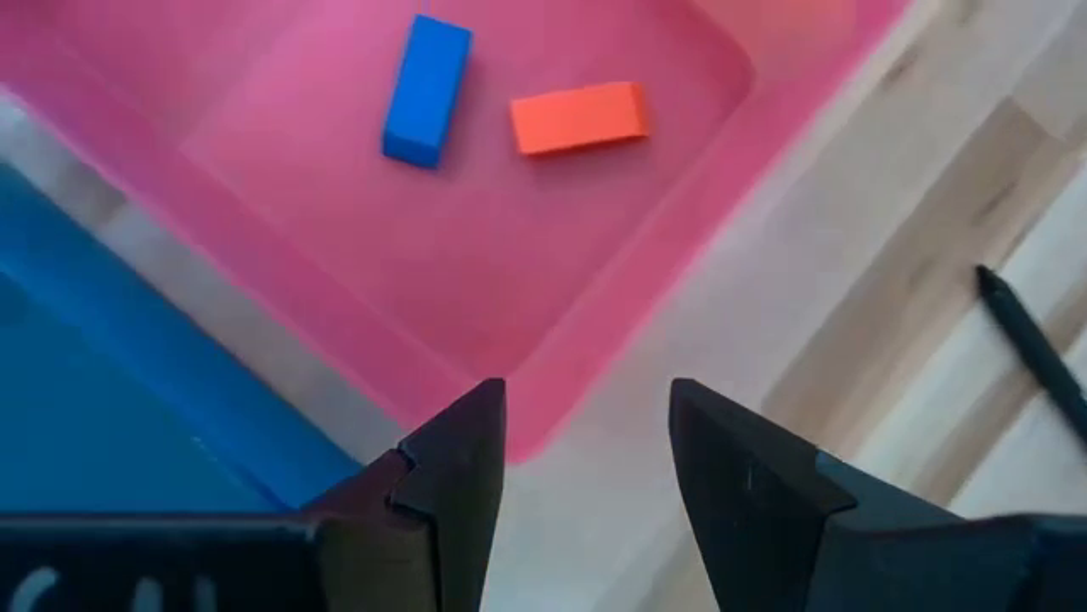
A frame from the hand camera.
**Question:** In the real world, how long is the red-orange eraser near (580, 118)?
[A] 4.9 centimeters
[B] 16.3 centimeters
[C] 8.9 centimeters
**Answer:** A

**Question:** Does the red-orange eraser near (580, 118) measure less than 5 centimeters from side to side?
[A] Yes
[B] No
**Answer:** A

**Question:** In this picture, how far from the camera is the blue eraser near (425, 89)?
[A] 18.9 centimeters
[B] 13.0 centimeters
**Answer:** A

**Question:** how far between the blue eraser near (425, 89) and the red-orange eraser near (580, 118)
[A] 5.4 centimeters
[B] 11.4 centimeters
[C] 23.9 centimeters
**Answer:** A

